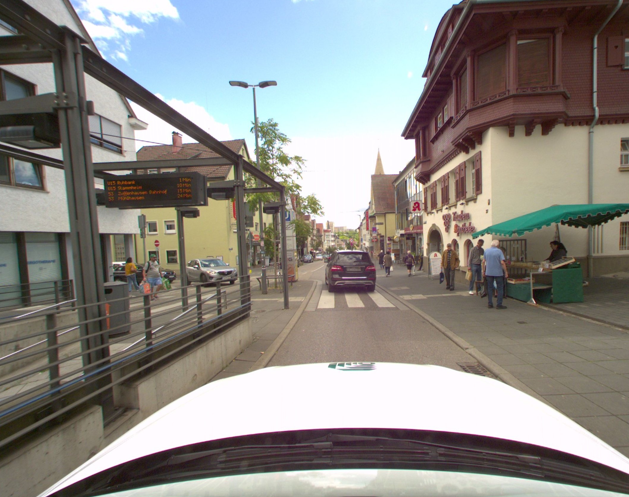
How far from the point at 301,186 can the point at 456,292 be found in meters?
6.76

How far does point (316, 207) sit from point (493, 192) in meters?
6.96

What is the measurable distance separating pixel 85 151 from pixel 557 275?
356 inches

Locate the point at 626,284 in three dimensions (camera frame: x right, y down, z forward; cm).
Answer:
(906, 105, 737)

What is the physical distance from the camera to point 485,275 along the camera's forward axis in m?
7.16

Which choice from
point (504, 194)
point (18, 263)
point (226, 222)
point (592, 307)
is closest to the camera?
point (592, 307)

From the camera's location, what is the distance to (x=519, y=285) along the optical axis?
7.42 meters

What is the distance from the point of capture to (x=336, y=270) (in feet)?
36.2

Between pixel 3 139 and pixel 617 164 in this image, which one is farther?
pixel 617 164

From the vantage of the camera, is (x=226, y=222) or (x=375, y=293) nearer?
(x=375, y=293)

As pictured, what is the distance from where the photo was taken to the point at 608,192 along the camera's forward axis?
8.71 meters

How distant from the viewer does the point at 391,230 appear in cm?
4453

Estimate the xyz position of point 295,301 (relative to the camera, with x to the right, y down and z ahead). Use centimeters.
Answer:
(-55, 170, 949)

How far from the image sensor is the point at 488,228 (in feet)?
25.7

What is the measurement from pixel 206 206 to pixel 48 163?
2.43 metres

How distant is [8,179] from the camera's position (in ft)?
36.7

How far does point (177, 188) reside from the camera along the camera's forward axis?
17.7 ft

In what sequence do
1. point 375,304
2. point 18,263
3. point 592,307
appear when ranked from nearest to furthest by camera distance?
point 592,307 < point 375,304 < point 18,263

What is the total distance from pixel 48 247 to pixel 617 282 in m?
20.1

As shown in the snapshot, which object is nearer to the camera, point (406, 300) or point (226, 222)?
point (406, 300)

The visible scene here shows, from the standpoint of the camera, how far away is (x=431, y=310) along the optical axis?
7.27 meters

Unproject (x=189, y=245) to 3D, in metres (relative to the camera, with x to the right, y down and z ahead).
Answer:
(-11.53, -0.25, 28.74)

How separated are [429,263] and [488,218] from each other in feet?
16.9
